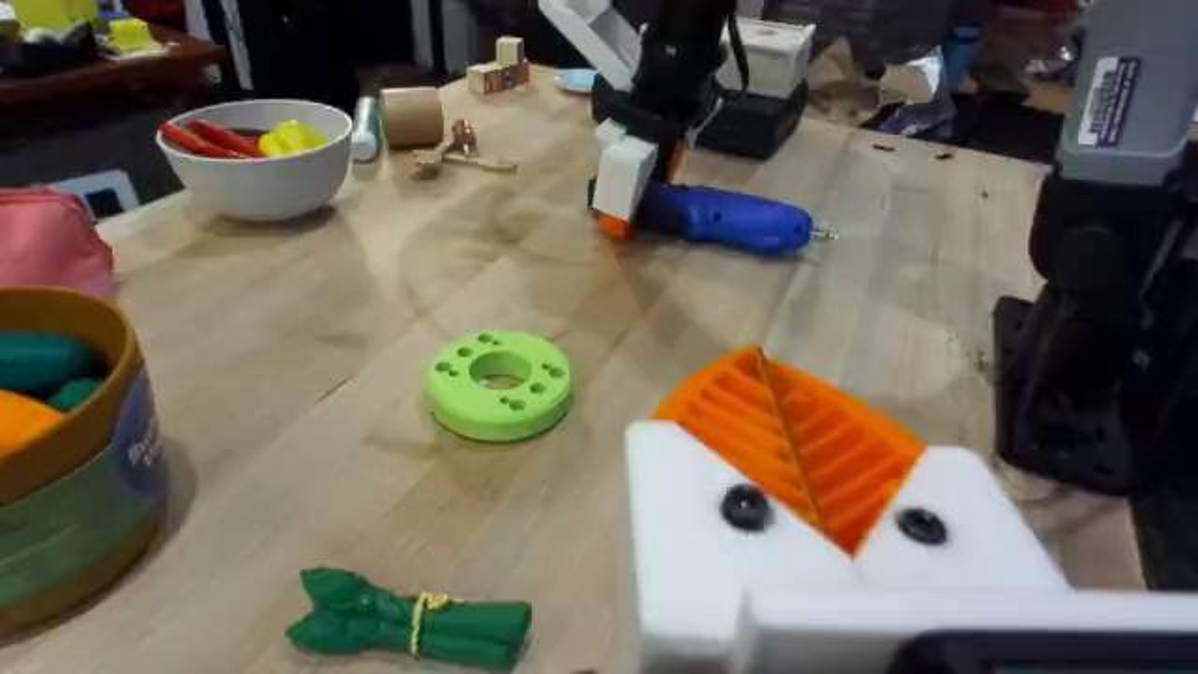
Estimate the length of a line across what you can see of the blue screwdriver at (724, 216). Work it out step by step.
Real size: about 4.7 cm
Endpoints: (719, 244), (730, 191)
Apparent size = sqrt((730 - 719)^2 + (244 - 191)^2) = 54 px
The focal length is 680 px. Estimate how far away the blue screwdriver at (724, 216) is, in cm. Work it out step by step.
Distance = focal length * real size / apparent size = 680 * 4.7 / 54 = 59.2 cm
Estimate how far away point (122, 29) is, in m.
1.350
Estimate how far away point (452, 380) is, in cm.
40.2
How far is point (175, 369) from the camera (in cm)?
43.1
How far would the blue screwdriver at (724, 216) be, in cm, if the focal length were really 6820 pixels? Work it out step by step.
Distance = focal length * real size / apparent size = 6820 * 4.7 / 54 = 593.6 cm
